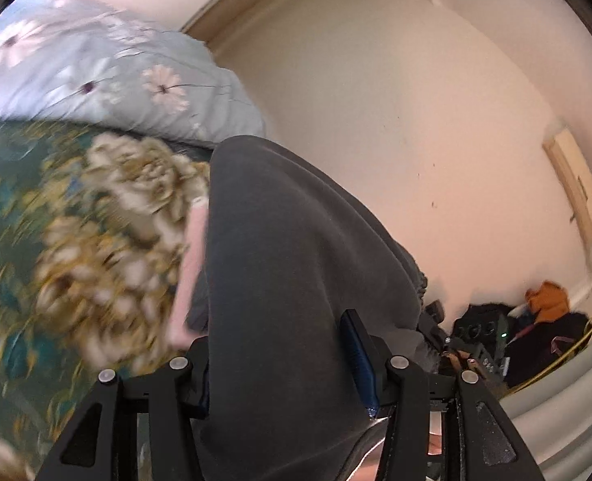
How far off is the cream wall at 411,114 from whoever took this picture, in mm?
1485
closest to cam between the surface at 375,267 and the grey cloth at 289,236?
grey cloth at 289,236
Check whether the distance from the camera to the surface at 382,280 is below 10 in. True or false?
true
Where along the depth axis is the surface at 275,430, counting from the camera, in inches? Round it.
3
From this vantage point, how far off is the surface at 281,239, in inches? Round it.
4
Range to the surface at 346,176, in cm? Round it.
176
